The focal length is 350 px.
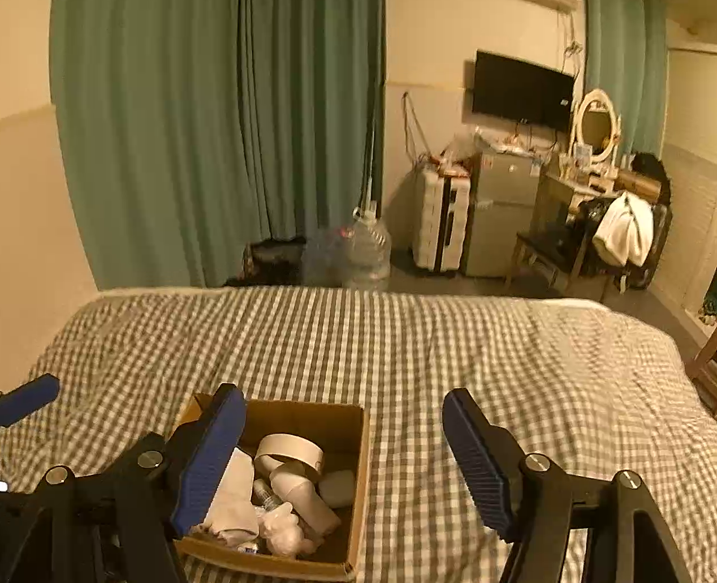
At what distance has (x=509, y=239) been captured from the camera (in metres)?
2.029

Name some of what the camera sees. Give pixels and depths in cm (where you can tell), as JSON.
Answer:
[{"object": "water jug", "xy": [368, 253]}, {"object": "checked bedspread", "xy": [458, 350], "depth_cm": 56.2}, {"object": "suitcase", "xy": [440, 227], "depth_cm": 199.5}]

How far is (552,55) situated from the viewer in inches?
66.50

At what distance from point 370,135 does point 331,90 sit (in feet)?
1.358

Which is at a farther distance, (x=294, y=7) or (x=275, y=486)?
(x=294, y=7)

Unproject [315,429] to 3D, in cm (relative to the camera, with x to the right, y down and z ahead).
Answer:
(-5.2, 16.6, 39.7)

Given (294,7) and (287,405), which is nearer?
(287,405)

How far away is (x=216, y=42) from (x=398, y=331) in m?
1.952

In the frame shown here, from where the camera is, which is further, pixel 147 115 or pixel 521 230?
pixel 521 230

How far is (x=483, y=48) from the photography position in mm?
1753

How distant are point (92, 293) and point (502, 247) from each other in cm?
211.6

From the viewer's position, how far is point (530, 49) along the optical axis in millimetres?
1698

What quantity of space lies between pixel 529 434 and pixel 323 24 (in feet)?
7.836

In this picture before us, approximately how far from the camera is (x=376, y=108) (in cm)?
208.2

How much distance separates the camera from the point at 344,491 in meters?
0.366

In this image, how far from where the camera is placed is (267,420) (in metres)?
0.398

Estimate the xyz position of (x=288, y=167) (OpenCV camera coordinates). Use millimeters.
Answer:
(-490, -873, 2315)

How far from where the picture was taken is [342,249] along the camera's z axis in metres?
1.901
